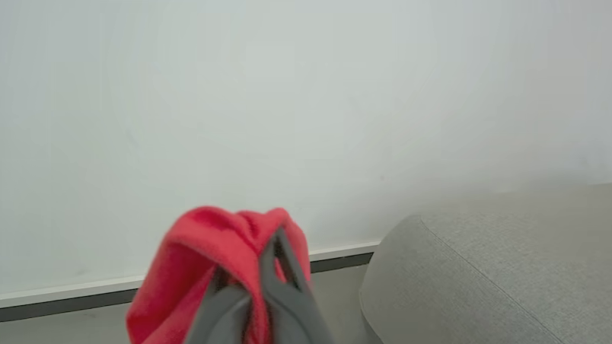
Query: Quick one: the spot at pixel (x=121, y=253) or the sofa at pixel (x=558, y=281), which is farther out from the camera?
Result: the spot at pixel (x=121, y=253)
Query: For this image, determine the depth of the spot at pixel (x=504, y=274). Use centimeters.
Result: 53 centimeters
Query: Could you figure out which of the spot at pixel (x=409, y=59) and the spot at pixel (x=23, y=119) is farther away?
Result: the spot at pixel (x=409, y=59)
Query: Camera distance of the spot at pixel (x=93, y=72), in centimeters?
Result: 54 centimeters
Query: How much distance separates the camera from the spot at pixel (x=172, y=75), in centimeters?
Result: 60 centimeters
Query: The spot at pixel (x=423, y=285) — depth, in centimeters?
Result: 59 centimeters
